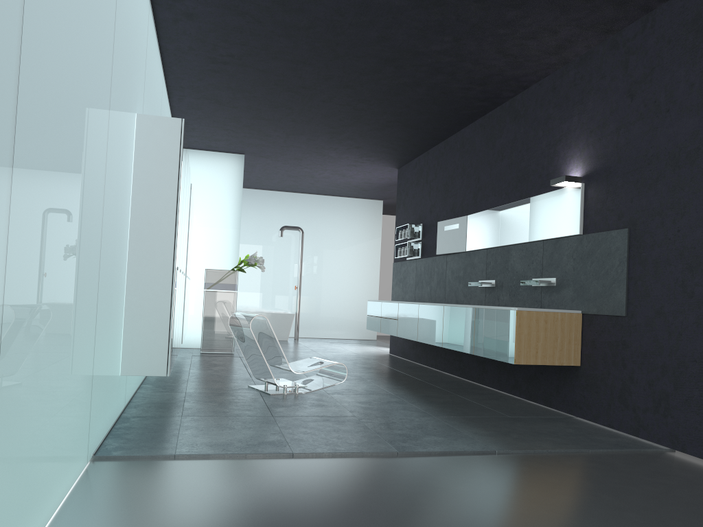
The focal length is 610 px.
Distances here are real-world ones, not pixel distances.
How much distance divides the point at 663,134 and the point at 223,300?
7.69 meters

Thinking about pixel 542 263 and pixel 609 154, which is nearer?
pixel 609 154

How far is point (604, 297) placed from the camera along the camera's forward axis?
19.1 feet

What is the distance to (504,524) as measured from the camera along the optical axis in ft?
10.2

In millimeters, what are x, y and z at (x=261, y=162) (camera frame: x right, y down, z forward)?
(-1834, -2345, 12461)

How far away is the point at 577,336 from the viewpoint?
20.1 feet

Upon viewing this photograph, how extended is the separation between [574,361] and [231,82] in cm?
532

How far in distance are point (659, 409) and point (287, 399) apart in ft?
11.5

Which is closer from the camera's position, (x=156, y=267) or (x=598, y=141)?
(x=156, y=267)

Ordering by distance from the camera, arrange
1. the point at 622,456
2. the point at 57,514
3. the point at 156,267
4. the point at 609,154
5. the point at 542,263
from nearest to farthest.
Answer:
the point at 57,514
the point at 622,456
the point at 156,267
the point at 609,154
the point at 542,263

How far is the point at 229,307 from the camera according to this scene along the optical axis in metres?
10.9

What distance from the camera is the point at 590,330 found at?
6.03 m

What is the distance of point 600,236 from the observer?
5933mm

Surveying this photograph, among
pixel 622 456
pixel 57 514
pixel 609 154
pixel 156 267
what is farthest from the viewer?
pixel 609 154

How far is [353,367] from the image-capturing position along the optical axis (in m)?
9.67

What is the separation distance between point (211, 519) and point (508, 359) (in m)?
3.85

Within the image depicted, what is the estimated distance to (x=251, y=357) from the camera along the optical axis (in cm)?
689

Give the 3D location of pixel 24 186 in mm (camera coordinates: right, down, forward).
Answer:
(-1160, -319, 2158)

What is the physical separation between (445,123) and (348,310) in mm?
7861

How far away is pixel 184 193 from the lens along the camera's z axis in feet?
19.8

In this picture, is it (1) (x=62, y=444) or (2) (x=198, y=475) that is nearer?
(1) (x=62, y=444)

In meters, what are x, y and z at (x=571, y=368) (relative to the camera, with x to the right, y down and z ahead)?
(2.28, 0.95, 6.30)

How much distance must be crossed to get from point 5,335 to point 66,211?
0.95 m
